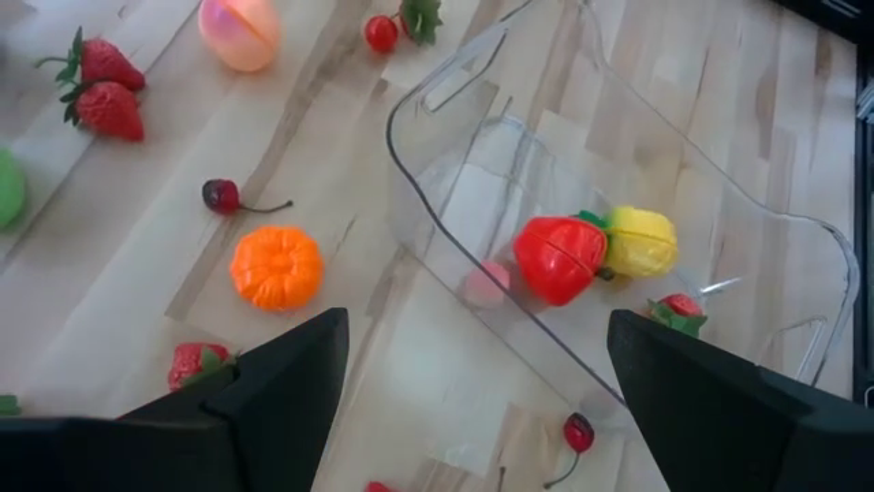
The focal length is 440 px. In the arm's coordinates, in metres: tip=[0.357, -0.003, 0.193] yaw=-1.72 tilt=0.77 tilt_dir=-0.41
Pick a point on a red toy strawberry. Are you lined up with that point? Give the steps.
Red toy strawberry: at (675, 312)
Going straight down, the gripper lands at: (384, 391)
Gap right in the image ≈ 0.198 m
Gap up in the image ≈ 0.054 m
Image right, in the arm's axes = (cos(yaw), sin(yaw)) = (cos(-1.72), sin(-1.72)) = (-0.149, -0.989)
Image up, in the arm's axes = (-sin(yaw), cos(yaw)) = (0.989, -0.149)
Move = gap right × image right + gap up × image up = 0.198 × (-0.149, -0.989) + 0.054 × (0.989, -0.149) = (0.024, -0.204) m
New position = tip + move = (0.357, -0.003) + (0.024, -0.204) = (0.381, -0.207) m
Length of the move = √(0.024² + (-0.204)²) = 0.205 m
Lined up (within 0.02 m)? 0.205 ≥ 0.02, so no
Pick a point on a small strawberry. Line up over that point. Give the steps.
Small strawberry: at (96, 55)
Going straight down, the gripper lands at: (384, 391)
Gap right in the image ≈ -0.195 m
Gap up in the image ≈ 0.191 m
Image right, in the arm's axes = (cos(yaw), sin(yaw)) = (cos(-1.72), sin(-1.72)) = (-0.149, -0.989)
Image up, in the arm's axes = (-sin(yaw), cos(yaw)) = (0.989, -0.149)
Move = gap right × image right + gap up × image up = -0.195 × (-0.149, -0.989) + 0.191 × (0.989, -0.149) = (0.218, 0.164) m
New position = tip + move = (0.357, -0.003) + (0.218, 0.164) = (0.575, 0.161) m
Length of the move = √(0.218² + 0.164²) = 0.273 m
Lined up before the move (within 0.02 m)? 0.273 ≥ 0.02, so no
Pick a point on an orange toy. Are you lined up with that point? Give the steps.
Orange toy: at (277, 267)
Going straight down, the gripper lands at: (384, 391)
Gap right in the image ≈ -0.068 m
Gap up in the image ≈ 0.063 m
Image right, in the arm's axes = (cos(yaw), sin(yaw)) = (cos(-1.72), sin(-1.72)) = (-0.149, -0.989)
Image up, in the arm's axes = (-sin(yaw), cos(yaw)) = (0.989, -0.149)
Move = gap right × image right + gap up × image up = -0.068 × (-0.149, -0.989) + 0.063 × (0.989, -0.149) = (0.072, 0.058) m
New position = tip + move = (0.357, -0.003) + (0.072, 0.058) = (0.429, 0.055) m
Length of the move = √(0.072² + 0.058²) = 0.092 m
Lined up (within 0.02 m)? 0.092 ≥ 0.02, so no
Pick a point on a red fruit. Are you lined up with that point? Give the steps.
Red fruit: at (380, 29)
Going straight down, the gripper lands at: (384, 391)
Gap right in the image ≈ -0.021 m
Gap up in the image ≈ 0.262 m
Image right, in the arm's axes = (cos(yaw), sin(yaw)) = (cos(-1.72), sin(-1.72)) = (-0.149, -0.989)
Image up, in the arm's axes = (-sin(yaw), cos(yaw)) = (0.989, -0.149)
Move = gap right × image right + gap up × image up = -0.021 × (-0.149, -0.989) + 0.262 × (0.989, -0.149) = (0.262, -0.018) m
New position = tip + move = (0.357, -0.003) + (0.262, -0.018) = (0.619, -0.021) m
Length of the move = √(0.262² + (-0.018)²) = 0.263 m
Lined up (within 0.02 m)? 0.263 ≥ 0.02, so no
